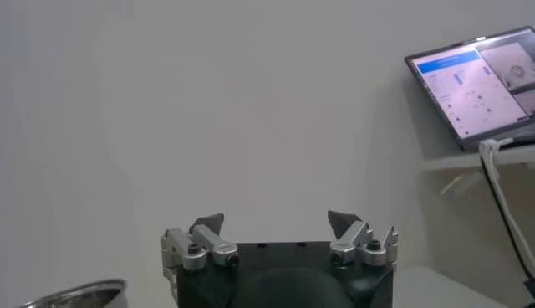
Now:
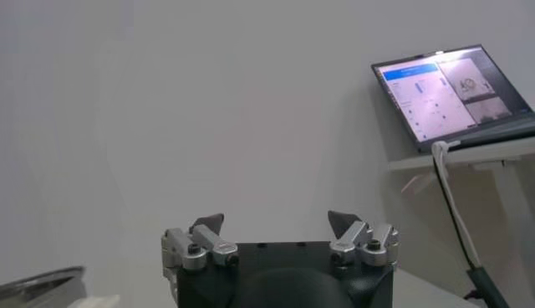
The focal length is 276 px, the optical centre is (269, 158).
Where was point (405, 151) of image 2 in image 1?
[444, 150]
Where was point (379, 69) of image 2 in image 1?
[413, 62]
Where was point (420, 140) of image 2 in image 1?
[461, 136]
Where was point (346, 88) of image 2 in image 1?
[377, 84]
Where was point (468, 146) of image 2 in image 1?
[523, 145]
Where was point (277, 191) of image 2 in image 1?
[308, 194]
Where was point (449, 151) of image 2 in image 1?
[500, 150]
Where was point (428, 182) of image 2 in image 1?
[472, 182]
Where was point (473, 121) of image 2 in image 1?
[523, 113]
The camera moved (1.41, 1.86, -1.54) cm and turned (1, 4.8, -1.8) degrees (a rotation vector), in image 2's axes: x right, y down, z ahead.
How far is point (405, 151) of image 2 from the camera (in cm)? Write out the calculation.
Same point in image 1: (444, 150)
Lens distortion: small
Corrected for the turn = (444, 150) rotated by (-1, -4.8, 1.8) degrees = (413, 160)
Parallax in y = 160 − 151 = 9 px, too small to triangulate
Depth by eye ≈ 69.6 cm
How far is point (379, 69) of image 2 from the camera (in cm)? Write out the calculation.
Same point in image 1: (413, 62)
Lens distortion: small
Corrected for the turn = (413, 62) rotated by (-1, -4.8, 1.8) degrees = (387, 75)
Parallax in x = 387 − 379 = 8 px, too small to triangulate
Depth by eye ≈ 66.8 cm
